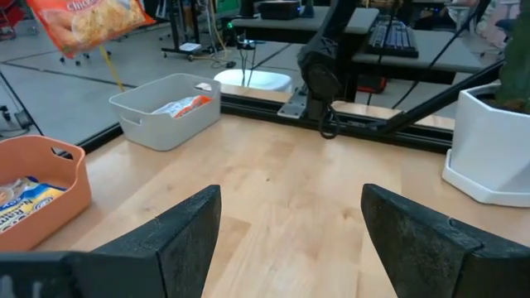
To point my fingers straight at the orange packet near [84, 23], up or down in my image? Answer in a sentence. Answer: From the wrist cam's viewpoint, getting the tool on the orange packet near [84, 23] means going up.
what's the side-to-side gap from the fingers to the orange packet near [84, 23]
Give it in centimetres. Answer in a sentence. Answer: To be in line with the orange packet near [84, 23], the fingertips should slide 26.4 cm left.
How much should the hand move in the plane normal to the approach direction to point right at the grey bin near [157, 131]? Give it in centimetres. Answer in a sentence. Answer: To line the gripper up with the grey bin near [157, 131] in its own frame, it should move 20.5 cm left and 7.3 cm down.
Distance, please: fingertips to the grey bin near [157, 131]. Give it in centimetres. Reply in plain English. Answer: Straight-line range from the fingertips to the grey bin: 42.2 cm.
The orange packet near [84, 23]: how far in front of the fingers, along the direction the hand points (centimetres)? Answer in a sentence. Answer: Only counting the approach direction, the orange packet near [84, 23] is forward of the fingertip plane by 30.7 cm.
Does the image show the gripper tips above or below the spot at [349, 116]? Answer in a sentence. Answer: In the image, the gripper tips are below the spot at [349, 116].
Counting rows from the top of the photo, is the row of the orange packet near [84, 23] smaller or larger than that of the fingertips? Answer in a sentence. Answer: The row number is smaller for the orange packet near [84, 23].
